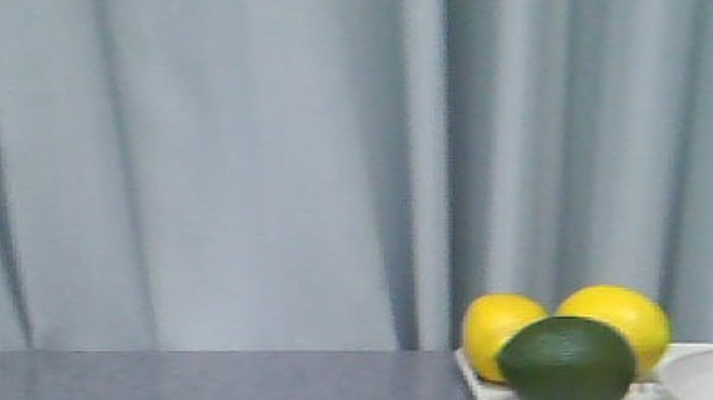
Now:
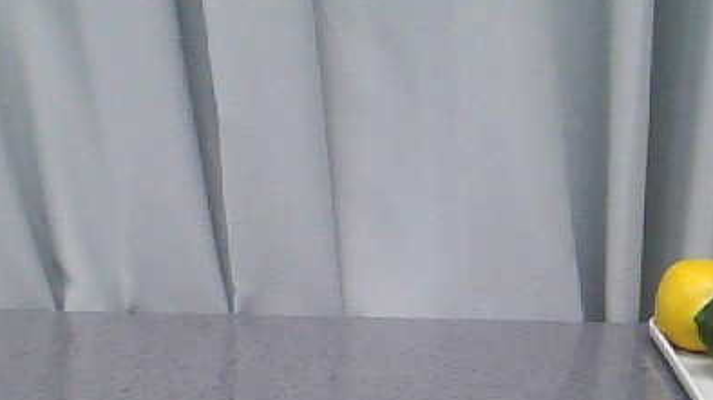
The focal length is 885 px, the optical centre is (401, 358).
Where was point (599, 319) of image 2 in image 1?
[412, 347]
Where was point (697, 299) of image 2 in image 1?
[498, 336]
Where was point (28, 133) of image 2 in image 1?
out of view
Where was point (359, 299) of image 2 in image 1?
[169, 332]
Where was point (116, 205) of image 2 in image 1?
out of view
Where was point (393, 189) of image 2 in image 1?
[203, 221]
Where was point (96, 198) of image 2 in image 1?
out of view
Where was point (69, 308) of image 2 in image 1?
out of view
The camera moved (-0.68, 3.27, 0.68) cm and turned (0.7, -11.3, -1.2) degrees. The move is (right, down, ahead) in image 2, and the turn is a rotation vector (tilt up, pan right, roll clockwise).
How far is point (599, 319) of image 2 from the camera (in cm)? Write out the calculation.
Same point in image 1: (412, 347)
Lens distortion: small
Without the rotation = (412, 347) rotated by (-0.7, 11.3, 1.2) degrees = (589, 360)
Shift in y = 360 - 319 = 41 px
Pixels from centre = 360 - 358 = 2 px
Depth = (focal length × move down - pixels from centre × move ahead) / shift = (885 × 3.27 - 2 × 0.68) / 41 = (2893.95 - 1.36) / 41 = 2892.59 / 41 = 70.6 cm
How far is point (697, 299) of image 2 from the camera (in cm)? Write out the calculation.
Same point in image 1: (498, 336)
Lens distortion: small
Without the rotation = (498, 336) rotated by (-0.7, 11.3, 1.2) degrees = (681, 350)
Shift in y = 350 - 299 = 51 px
Pixels from centre = 350 - 358 = -8 px
Depth = (focal length × move down - pixels from centre × move ahead) / shift = (885 × 3.27 - (-8) × 0.68) / 51 = (2893.95 - (-5.44)) / 51 = 2899.39 / 51 = 56.9 cm
